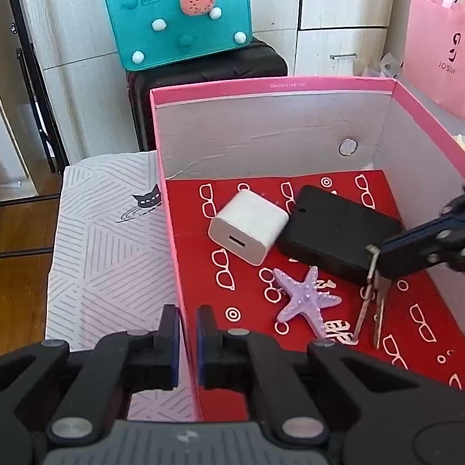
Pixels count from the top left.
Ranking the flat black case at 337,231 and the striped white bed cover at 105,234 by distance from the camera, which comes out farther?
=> The striped white bed cover is deeper.
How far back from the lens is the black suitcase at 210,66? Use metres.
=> Around 0.804 metres.
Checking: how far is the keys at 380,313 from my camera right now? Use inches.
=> Maybe 9.4 inches.
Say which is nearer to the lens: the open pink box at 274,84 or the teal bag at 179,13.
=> The open pink box is the nearer one.
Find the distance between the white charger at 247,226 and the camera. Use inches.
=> Depth: 10.2 inches.
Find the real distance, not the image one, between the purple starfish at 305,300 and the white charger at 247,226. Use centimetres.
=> Around 6.3 centimetres.
